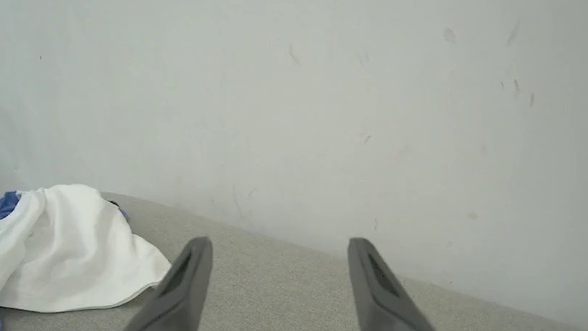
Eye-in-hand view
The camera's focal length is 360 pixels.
**how much further back is the surface at [456, 282] compared to the surface at [564, 326]**
That's about 18.5 cm.

**checking depth order, the surface at [118, 27] or the surface at [303, 329] nearer the camera?**
The surface at [303, 329] is nearer.

**What depth would a depth sensor at the camera report for the surface at [73, 302]?**
About 32.2 cm.

**So is the surface at [48, 129] further from the camera than 40 cm, would you say?**
Yes.

